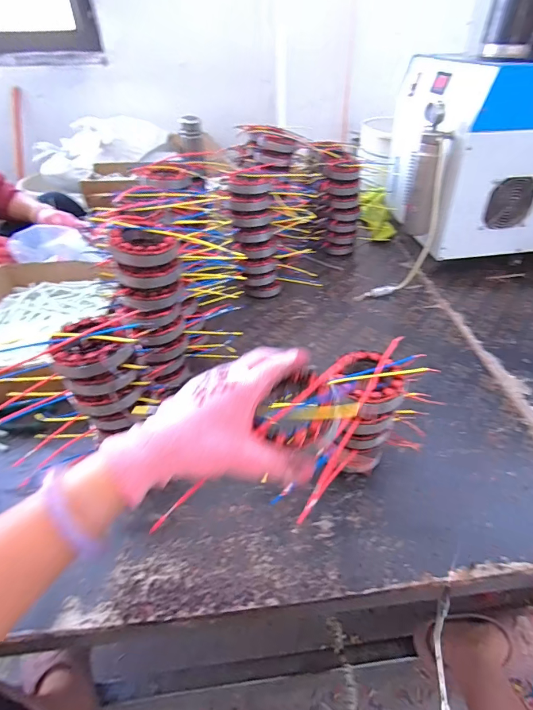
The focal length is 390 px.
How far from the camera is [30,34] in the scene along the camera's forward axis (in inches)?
57.04

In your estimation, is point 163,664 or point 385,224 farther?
point 385,224

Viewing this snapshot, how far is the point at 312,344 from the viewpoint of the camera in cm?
73.6

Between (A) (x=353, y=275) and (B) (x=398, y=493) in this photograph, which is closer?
(B) (x=398, y=493)

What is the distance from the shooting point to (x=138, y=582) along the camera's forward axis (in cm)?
44.3

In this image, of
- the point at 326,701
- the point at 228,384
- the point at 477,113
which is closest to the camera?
the point at 228,384

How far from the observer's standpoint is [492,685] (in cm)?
56.6

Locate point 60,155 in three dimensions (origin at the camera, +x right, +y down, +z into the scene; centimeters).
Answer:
(-76.7, -74.9, 146.0)

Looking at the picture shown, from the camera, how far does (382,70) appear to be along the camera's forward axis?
4.107ft

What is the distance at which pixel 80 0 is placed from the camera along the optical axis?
1.478 m

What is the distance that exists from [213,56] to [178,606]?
204.0 cm

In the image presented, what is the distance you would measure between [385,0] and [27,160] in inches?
61.39

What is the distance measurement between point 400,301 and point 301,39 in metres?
1.105

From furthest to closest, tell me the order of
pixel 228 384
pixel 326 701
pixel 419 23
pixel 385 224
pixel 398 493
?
pixel 419 23, pixel 385 224, pixel 326 701, pixel 398 493, pixel 228 384

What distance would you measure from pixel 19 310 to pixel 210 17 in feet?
5.234

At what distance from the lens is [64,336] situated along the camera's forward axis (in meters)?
0.449

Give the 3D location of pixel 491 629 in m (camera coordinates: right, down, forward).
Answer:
(0.373, 0.452, 0.638)

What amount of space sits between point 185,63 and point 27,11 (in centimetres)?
58.7

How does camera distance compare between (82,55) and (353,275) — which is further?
(82,55)

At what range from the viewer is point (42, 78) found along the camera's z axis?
5.179ft

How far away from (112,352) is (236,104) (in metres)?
1.801

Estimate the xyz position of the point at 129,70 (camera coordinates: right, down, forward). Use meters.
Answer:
(-0.600, -1.261, 1.680)

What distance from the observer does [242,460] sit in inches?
11.35
